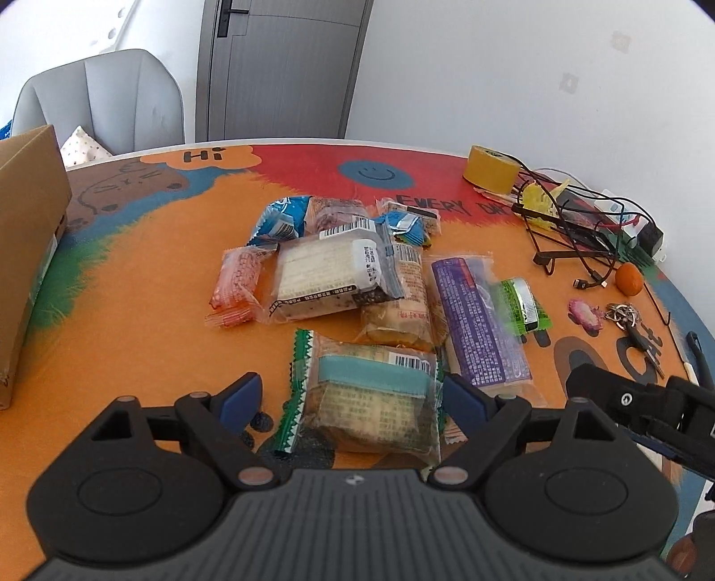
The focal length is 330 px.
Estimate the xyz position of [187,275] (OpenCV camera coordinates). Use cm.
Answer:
(-11.0, -1.6, 20.2)

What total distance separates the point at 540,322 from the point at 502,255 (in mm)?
115

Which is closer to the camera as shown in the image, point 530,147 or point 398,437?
point 398,437

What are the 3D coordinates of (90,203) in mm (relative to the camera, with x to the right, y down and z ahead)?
(-263, -97, 246)

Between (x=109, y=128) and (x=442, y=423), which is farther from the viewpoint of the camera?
(x=109, y=128)

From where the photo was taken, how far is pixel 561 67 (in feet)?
1.810

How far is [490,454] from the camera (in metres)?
0.066

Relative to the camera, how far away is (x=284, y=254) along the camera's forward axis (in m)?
0.197

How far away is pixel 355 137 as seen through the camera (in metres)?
1.662

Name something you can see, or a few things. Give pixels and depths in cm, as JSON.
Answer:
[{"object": "cartoon tablecloth", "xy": [143, 277], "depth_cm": 19.2}, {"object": "grey door", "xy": [286, 67], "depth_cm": 139.8}]

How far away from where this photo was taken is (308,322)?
0.191 m

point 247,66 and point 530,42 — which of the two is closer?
point 530,42

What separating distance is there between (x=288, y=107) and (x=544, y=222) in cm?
163.4

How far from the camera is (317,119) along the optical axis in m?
1.678

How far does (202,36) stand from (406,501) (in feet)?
6.018

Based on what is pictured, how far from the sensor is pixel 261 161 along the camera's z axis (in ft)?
1.167

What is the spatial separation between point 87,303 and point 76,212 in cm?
14.8

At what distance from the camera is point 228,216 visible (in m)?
0.260
